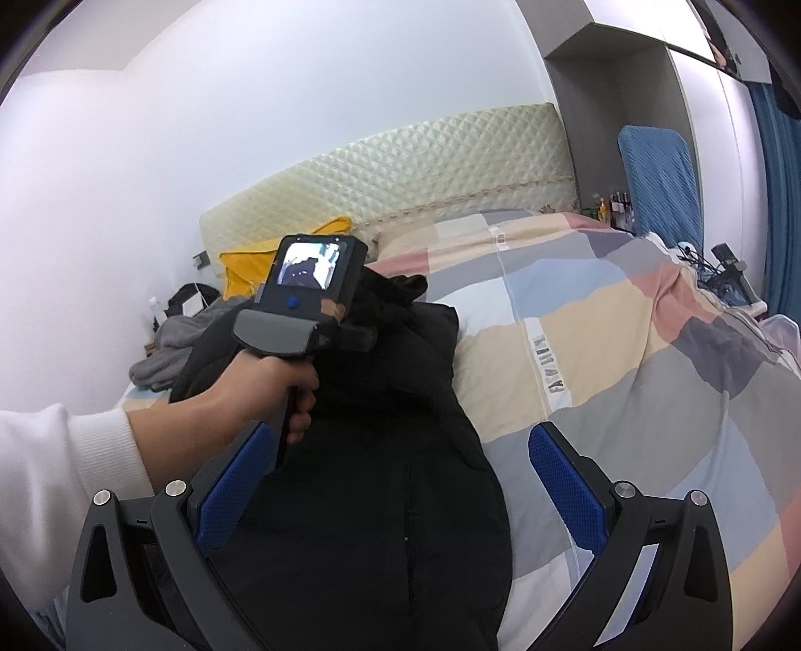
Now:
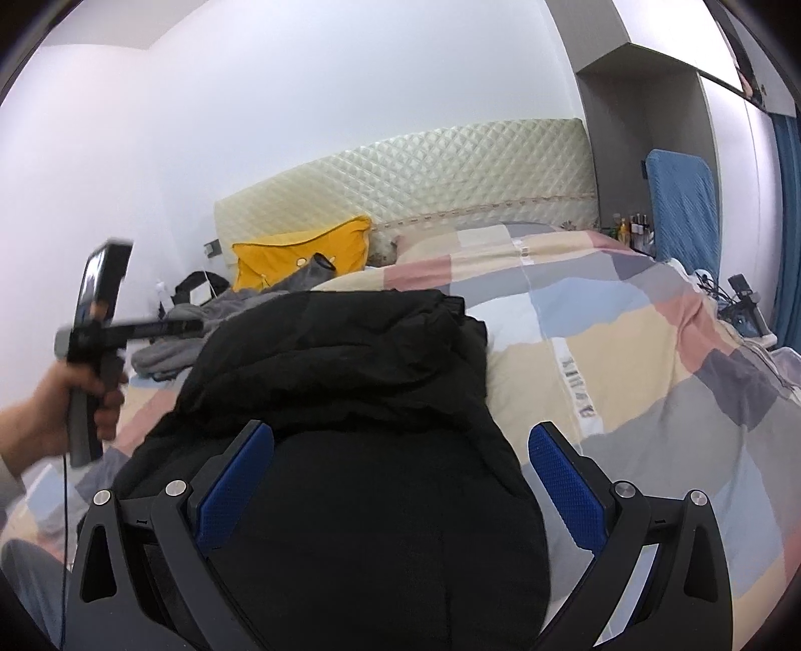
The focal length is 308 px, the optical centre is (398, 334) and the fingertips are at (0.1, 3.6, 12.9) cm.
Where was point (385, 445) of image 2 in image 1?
[357, 429]
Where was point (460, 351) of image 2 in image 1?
[425, 336]
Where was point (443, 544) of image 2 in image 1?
[406, 518]
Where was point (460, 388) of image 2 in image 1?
[425, 370]
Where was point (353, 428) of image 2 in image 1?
[330, 416]
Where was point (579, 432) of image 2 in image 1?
[547, 407]
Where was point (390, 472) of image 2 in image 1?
[360, 454]
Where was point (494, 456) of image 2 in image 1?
[455, 433]
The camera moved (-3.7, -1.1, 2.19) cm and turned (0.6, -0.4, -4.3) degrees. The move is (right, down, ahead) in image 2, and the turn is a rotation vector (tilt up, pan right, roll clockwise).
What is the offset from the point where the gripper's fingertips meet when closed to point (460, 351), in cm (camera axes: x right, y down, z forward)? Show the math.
Same point in image 1: (425, 336)
Lens distortion: small
Corrected for the turn = (425, 336) rotated by (-0.6, 0.4, 4.3) degrees = (427, 341)
Shift in x = 427 - 460 = -33 px
Pixels from centre = 427 - 398 = 29 px
Depth = (focal length · move right - pixels from centre · move ahead) / shift = (308 · (-3.7) - 29 · 2.19) / (-33) = (-1139.6 - 63.51) / (-33) = -1203.11 / (-33) = 36.5 cm
Right of the camera = (x - centre x) · depth / focal length = (460 - 398) · 36.5 / 308 = 7.3 cm
Down from the camera = (y - centre y) · depth / focal length = (351 - 334) · 36.5 / 308 = 2.0 cm
Offset = (right, down, depth) - fingertips = (7.3, 2.0, 36.5) - (0.1, 3.6, 12.9) = (7.2, -1.6, 23.6) cm
Between the fingers? no
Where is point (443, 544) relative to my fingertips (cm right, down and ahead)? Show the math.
Same point in image 1: (406, 518)
Lens distortion: too large to triangulate
Depth by eye ≈ 19.3 cm
Right of the camera ≈ 3.4 cm
Down from the camera ≈ 16.0 cm
Offset = (right, down, depth) - fingertips = (3.4, 16.0, 19.3) - (0.1, 3.6, 12.9) = (3.3, 12.4, 6.4) cm
Between the fingers? no
